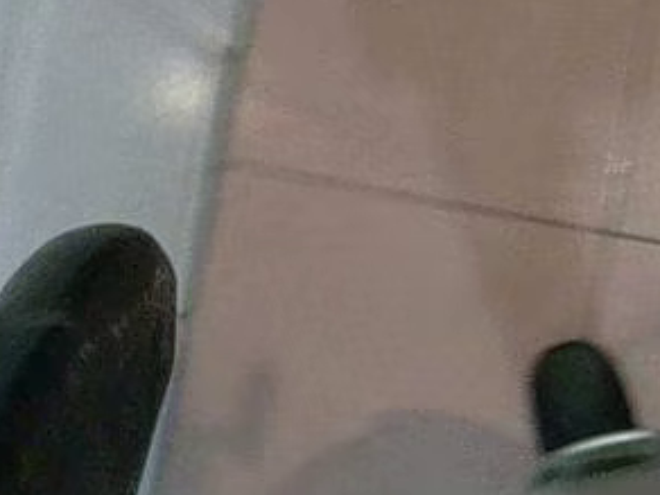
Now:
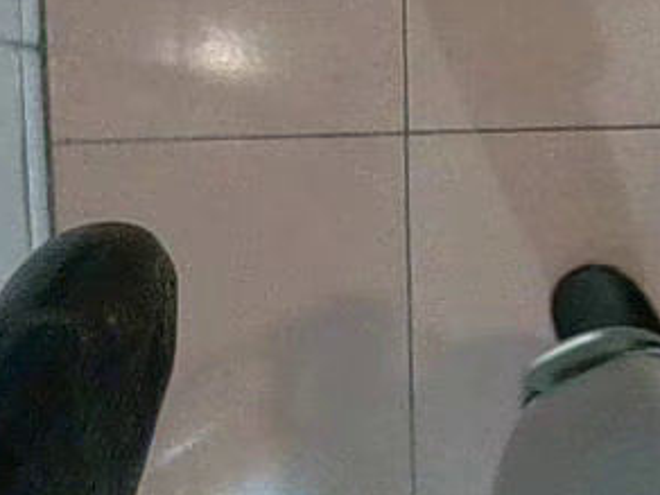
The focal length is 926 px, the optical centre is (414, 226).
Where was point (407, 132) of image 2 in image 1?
[608, 230]
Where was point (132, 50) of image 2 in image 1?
[331, 89]
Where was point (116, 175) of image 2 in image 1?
[283, 211]
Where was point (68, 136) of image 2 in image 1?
[239, 161]
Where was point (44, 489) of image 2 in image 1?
on the gripper
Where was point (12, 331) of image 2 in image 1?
on the gripper
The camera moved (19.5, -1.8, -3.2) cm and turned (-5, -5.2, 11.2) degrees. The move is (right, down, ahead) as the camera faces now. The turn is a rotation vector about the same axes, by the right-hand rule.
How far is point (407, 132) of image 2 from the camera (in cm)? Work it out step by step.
In image 1: (608, 230)
Lens distortion: small
With the camera's turn undone = (608, 230) rotated by (5, 5.2, -11.2) degrees = (687, 101)
Parallax in x = 687 - 407 = 280 px
Pixels from centre = 687 - 414 = 273 px
Depth = (focal length × move right - pixels from centre × move ahead) / parallax = (926 × 19.5 - 273 × (-3.2)) / 280 = (18057 - (-873.6)) / 280 = 18930.6 / 280 = 67.6 cm
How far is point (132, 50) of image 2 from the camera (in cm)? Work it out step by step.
In image 1: (331, 89)
Lens distortion: small
With the camera's turn undone = (331, 89) rotated by (5, 5.2, -11.2) degrees = (381, 17)
Parallax in x = 381 - 132 = 249 px
Pixels from centre = 381 - 414 = -33 px
Depth = (focal length × move right - pixels from centre × move ahead) / parallax = (926 × 19.5 - (-33) × (-3.2)) / 249 = (18057 - 105.6) / 249 = 17951.4 / 249 = 72.1 cm
